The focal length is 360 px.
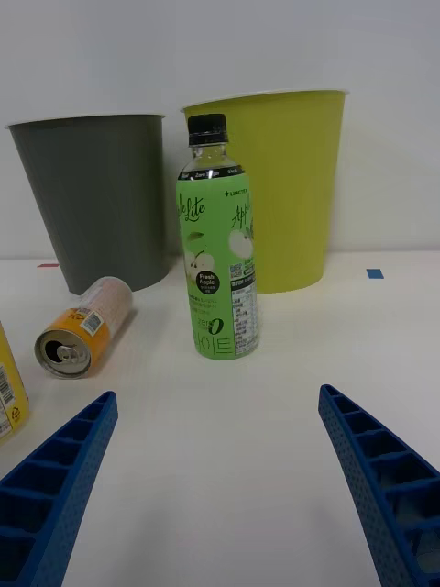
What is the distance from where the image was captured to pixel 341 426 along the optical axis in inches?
4.73

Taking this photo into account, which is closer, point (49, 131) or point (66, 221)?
point (49, 131)

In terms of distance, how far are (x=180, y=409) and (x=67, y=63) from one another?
55.6 centimetres

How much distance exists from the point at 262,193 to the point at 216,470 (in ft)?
0.969

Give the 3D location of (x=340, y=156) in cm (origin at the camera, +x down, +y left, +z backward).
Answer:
(-20.9, -18.4, -54.2)

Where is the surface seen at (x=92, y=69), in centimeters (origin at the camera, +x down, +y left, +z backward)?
(-34.5, 19.4, -54.5)

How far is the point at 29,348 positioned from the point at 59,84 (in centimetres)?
42.8

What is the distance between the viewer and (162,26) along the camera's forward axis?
0.508 meters

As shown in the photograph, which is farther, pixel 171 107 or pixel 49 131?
pixel 171 107

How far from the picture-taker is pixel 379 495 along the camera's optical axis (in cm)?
9.2

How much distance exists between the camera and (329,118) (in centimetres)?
39.3

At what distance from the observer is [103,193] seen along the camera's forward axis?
442 millimetres

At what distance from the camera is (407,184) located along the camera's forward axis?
1.775ft

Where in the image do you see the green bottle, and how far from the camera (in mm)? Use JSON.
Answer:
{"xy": [219, 249], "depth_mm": 290}

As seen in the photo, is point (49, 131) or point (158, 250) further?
point (158, 250)

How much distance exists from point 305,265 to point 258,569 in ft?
1.141

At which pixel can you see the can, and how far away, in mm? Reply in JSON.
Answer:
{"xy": [84, 327], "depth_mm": 322}

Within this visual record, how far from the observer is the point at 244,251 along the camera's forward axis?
29.9 cm

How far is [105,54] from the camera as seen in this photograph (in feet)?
1.753
